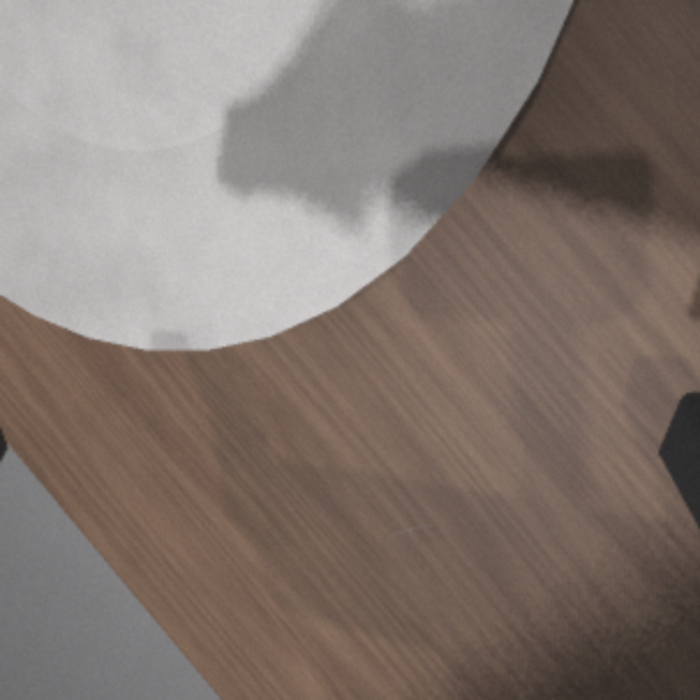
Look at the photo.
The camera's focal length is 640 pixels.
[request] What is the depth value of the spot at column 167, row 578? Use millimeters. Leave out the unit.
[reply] 243
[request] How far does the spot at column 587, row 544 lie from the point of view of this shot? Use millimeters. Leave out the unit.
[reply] 160
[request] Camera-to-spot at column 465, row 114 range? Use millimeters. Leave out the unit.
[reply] 117
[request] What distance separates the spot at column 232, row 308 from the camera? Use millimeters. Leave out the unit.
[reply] 158
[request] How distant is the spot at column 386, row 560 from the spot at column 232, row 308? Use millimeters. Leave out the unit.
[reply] 89
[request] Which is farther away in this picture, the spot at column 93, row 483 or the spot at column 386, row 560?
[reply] spot at column 93, row 483
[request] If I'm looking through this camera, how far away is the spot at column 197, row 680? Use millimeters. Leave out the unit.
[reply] 1945
